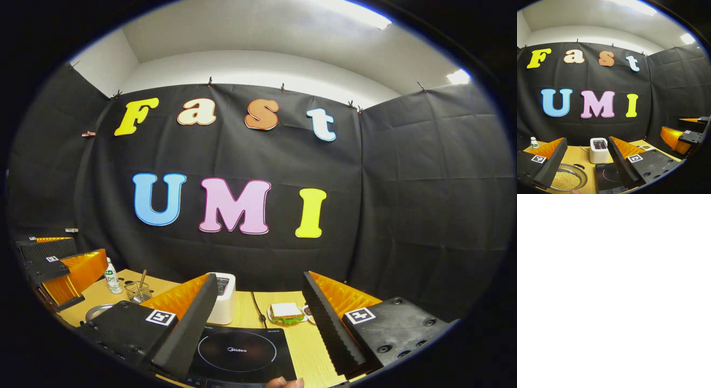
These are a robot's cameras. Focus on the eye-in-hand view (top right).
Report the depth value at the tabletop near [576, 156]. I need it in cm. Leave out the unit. 47.3
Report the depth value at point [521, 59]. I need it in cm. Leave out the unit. 51.0
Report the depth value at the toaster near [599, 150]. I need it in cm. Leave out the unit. 42.1
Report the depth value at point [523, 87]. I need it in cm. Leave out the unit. 53.6
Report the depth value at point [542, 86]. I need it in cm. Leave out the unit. 64.1
